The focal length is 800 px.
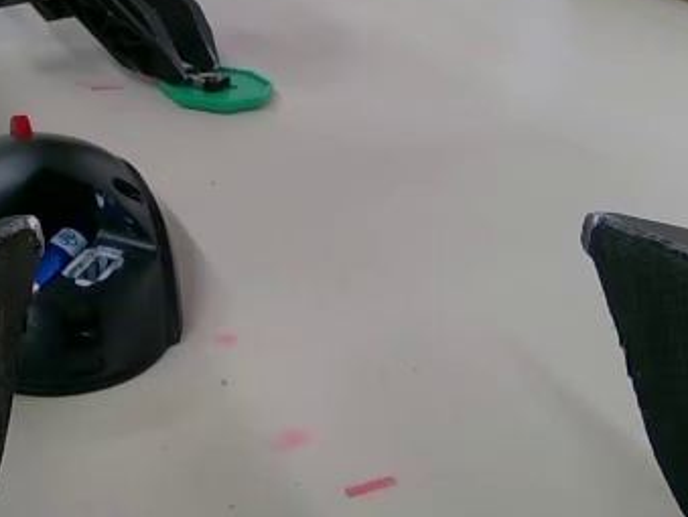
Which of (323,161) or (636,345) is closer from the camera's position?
(636,345)

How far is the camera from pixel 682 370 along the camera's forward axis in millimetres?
88

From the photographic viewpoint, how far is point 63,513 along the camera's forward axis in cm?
14.4

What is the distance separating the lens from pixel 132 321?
18.1 cm

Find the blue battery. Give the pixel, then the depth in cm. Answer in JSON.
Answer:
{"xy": [61, 256], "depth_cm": 18.5}

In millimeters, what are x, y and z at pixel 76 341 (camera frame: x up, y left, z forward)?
(-19, 59, 173)

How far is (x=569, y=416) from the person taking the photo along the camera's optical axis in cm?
18.8

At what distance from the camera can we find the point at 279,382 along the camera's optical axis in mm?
185

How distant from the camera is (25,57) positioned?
328 mm

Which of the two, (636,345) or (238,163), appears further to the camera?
(238,163)

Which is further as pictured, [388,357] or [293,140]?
[293,140]

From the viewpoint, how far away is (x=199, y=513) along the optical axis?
0.490ft

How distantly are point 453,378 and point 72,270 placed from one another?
93 millimetres

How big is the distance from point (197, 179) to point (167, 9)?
4.46 inches

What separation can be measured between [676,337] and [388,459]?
0.297 ft

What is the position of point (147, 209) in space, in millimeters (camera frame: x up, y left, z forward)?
(13, 51, 202)

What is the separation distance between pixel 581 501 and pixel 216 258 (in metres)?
0.112

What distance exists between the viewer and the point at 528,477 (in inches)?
6.72
